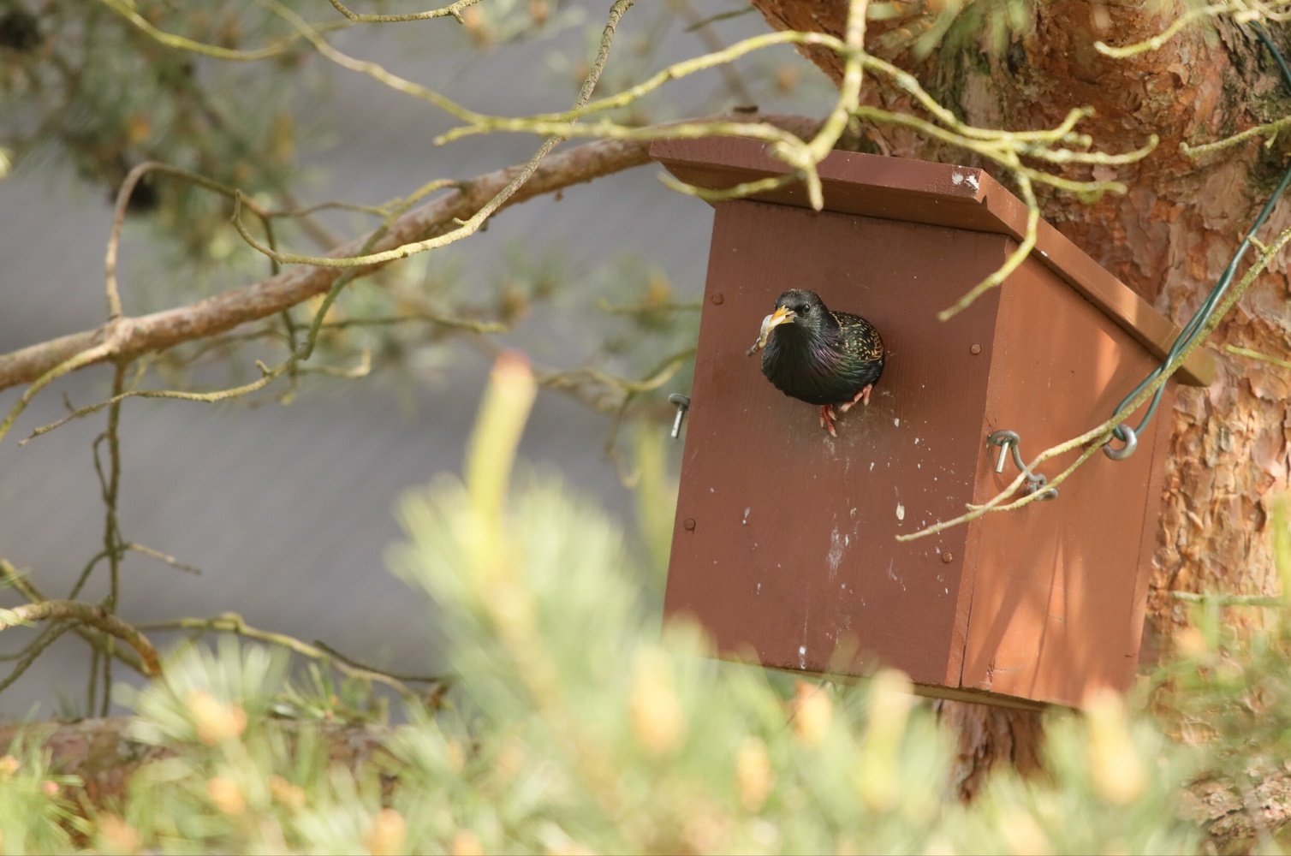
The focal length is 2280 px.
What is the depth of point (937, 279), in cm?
127.7
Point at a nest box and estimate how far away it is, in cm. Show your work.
Pixel: (915, 438)
Edge pixels: (760, 144), (1028, 705)
Apparent span = √((1028 − 760)² + (705 − 144)²) = 622 px
Actual span ≈ 35.2 cm
Depth = focal length × actual span ÷ apparent span = 2280 × 35.2 ÷ 622 = 129.0 cm
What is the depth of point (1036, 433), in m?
1.307
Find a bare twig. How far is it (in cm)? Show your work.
Pixel: (294, 645)
Edge pixels: (139, 625), (444, 680)
Apparent span = √((444 − 139)² + (680 − 625)²) = 310 px
Actual span ≈ 22.1 cm
Depth = focal length × actual span ÷ apparent span = 2280 × 22.1 ÷ 310 = 162.5 cm
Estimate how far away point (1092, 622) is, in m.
1.396
